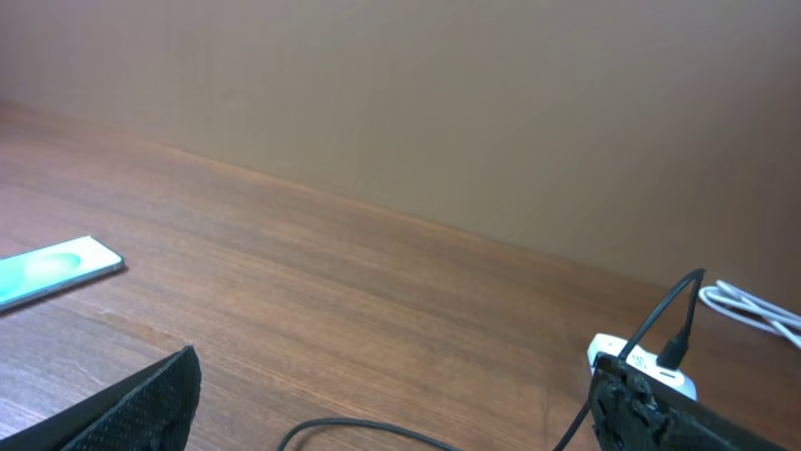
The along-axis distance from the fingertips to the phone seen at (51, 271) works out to 24.0 cm.
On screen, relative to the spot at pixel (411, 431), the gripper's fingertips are higher.
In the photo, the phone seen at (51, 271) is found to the left of the gripper.
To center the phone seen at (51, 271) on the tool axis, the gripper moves 31.5 cm left and 11.9 cm down.
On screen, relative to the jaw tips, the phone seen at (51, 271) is higher.
